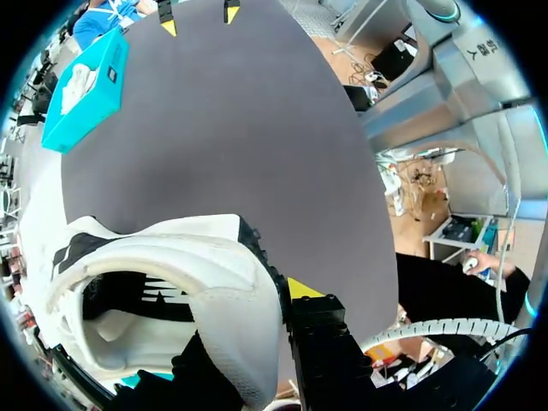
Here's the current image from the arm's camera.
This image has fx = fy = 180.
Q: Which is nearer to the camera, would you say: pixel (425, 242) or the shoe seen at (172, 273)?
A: shoe seen at (172, 273)
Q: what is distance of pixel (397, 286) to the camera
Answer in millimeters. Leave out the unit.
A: 471
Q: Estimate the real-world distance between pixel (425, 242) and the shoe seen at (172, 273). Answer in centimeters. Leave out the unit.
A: 225.4
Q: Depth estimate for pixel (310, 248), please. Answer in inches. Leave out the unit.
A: 16.2
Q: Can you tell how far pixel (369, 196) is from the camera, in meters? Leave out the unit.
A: 0.439
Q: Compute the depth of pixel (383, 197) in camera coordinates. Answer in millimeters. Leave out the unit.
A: 448
